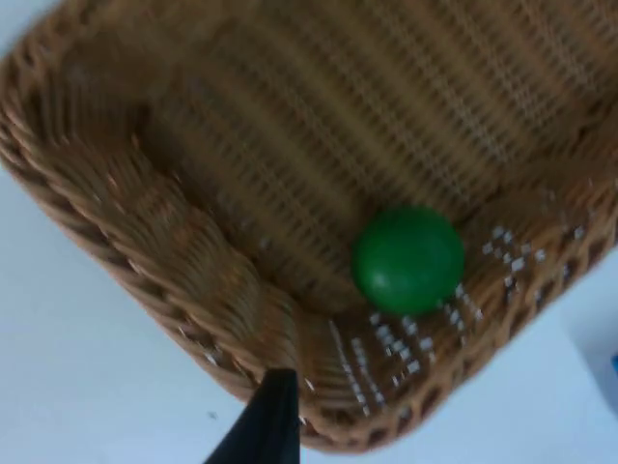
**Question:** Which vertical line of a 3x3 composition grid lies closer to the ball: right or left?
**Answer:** right

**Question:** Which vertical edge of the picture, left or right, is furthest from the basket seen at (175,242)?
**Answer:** right

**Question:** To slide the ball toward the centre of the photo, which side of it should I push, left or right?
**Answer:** right

